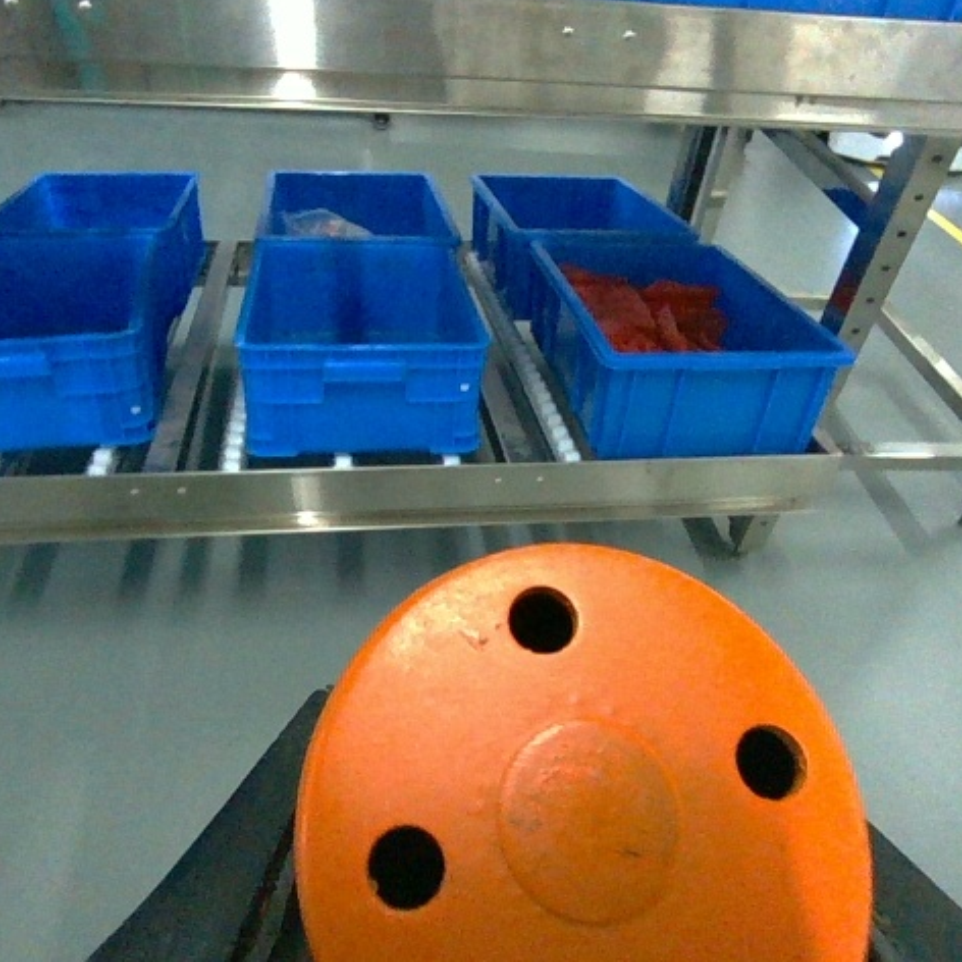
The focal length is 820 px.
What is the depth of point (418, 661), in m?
0.070
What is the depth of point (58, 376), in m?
1.026
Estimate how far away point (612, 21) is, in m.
0.736
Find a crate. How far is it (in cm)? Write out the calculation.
Pixel: (333, 376)
Edges: (239, 349), (486, 346)
Apparent span = sqrt((486 - 239)^2 + (349 - 346)^2) = 247 px
True span ≈ 30.8 cm
Depth = focal length * true span / apparent span = 820 * 30.8 / 247 = 102.3 cm
